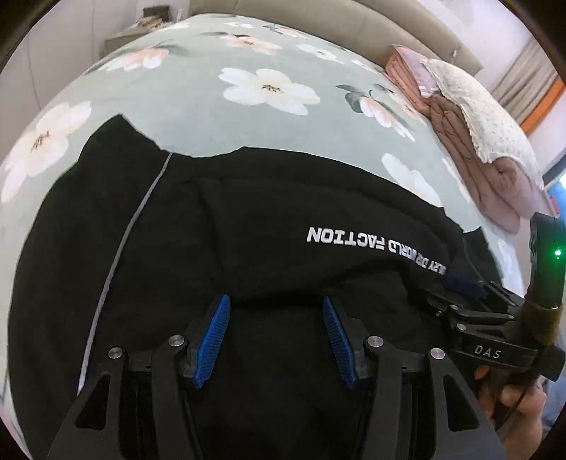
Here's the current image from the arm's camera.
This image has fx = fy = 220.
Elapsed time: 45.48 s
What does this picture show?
It shows a piece of black clothing lying on a bed, with grippers reaching towards it.

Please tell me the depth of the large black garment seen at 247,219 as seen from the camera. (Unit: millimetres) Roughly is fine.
136

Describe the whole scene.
A black garment is spread out on a bed covered with a floral sheet. Two black gripper arms with blue tips reach in from the bottom, and a hand holds another black device at the right. Folded bedding and pillows lie at the upper right.

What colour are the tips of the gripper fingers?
The tips are blue.

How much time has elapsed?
45.48 seconds have elapsed.

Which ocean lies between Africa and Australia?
The Indian Ocean lies between Africa and Australia.

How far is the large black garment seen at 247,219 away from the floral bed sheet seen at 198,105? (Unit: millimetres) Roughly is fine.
218

